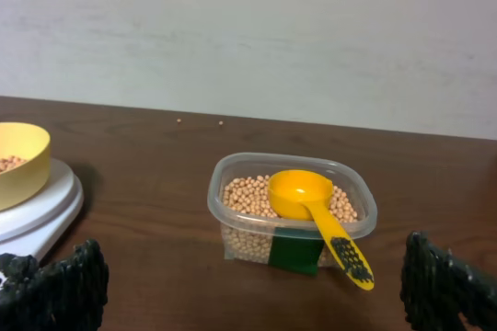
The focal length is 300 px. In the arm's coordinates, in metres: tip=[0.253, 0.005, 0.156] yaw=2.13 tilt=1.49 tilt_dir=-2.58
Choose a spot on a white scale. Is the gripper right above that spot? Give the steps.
White scale: at (21, 230)
Going straight down, the gripper lands: below the image
Offset right in the image ≈ -0.204 m
Offset up in the image ≈ 0.140 m
Image right, in the arm's axes = (cos(yaw), sin(yaw)) = (cos(2.13), sin(2.13)) = (-0.531, 0.848)
Image up, in the arm's axes = (-sin(yaw), cos(yaw)) = (-0.848, -0.531)
Move = offset right * image right + offset up * image up = -0.204 * (-0.531, 0.848) + 0.140 * (-0.848, -0.531) = (-0.010, -0.247) m
New position = tip + move = (0.253, 0.005) + (-0.010, -0.247) = (0.243, -0.242) m
Length of the move = sqrt((-0.010)^2 + (-0.247)^2) = 0.247 m
Lined up (within 0.02 m)? 0.247 >= 0.02, so no
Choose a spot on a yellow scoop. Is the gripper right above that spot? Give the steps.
Yellow scoop: at (301, 189)
Going straight down, the gripper lands: below the image
Offset right in the image ≈ 0.059 m
Offset up in the image ≈ 0.194 m
Image right, in the arm's axes = (cos(yaw), sin(yaw)) = (cos(2.13), sin(2.13)) = (-0.531, 0.848)
Image up, in the arm's axes = (-sin(yaw), cos(yaw)) = (-0.848, -0.531)
Move = offset right * image right + offset up * image up = 0.059 * (-0.531, 0.848) + 0.194 * (-0.848, -0.531) = (-0.196, -0.053) m
New position = tip + move = (0.253, 0.005) + (-0.196, -0.053) = (0.057, -0.048) m
Length of the move = sqrt((-0.196)^2 + (-0.053)^2) = 0.203 m
Lined up (within 0.02 m)? 0.203 >= 0.02, so no
